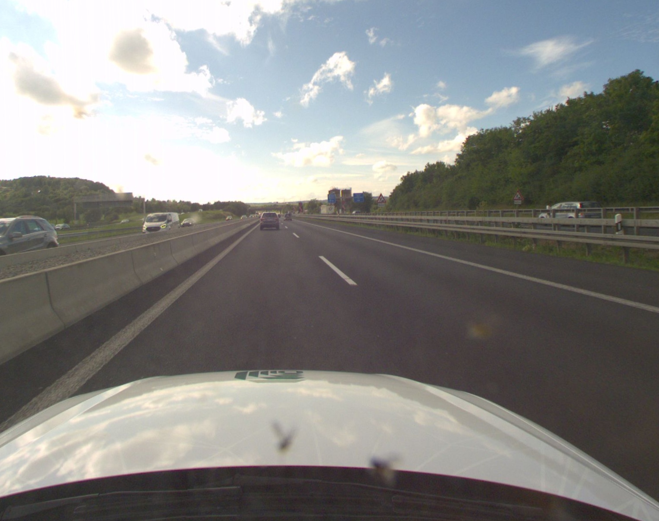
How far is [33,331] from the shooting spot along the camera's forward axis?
4.67 m

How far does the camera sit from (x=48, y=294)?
5.24m

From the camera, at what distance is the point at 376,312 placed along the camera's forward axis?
6633mm

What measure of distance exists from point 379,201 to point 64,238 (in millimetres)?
36370

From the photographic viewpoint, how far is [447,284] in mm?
9226

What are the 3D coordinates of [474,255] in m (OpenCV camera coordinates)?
(4.56, -0.22, 14.62)

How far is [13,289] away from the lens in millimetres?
4480

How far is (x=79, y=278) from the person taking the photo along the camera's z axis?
612 cm

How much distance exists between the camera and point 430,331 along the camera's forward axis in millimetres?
5643

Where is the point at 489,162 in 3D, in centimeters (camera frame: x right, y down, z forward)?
(2275, -1431, 6447)

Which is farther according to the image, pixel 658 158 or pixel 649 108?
pixel 649 108

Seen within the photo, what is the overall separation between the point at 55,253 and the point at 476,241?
17.0 metres

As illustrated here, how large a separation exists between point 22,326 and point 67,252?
6915 millimetres

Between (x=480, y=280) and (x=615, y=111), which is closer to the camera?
(x=480, y=280)

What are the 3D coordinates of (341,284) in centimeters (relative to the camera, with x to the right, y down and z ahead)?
(17, 47, 911)

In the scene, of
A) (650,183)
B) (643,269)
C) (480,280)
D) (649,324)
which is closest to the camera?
(649,324)

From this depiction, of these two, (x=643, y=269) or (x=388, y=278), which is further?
(x=643, y=269)

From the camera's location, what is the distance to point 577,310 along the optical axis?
6.95m

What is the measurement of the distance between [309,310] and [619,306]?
15.2 feet

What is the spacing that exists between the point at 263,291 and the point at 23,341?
4.42 meters

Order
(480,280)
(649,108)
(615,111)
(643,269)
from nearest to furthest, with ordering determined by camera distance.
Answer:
(480,280) → (643,269) → (649,108) → (615,111)

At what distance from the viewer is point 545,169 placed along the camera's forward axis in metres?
52.8

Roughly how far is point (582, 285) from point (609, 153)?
140 feet
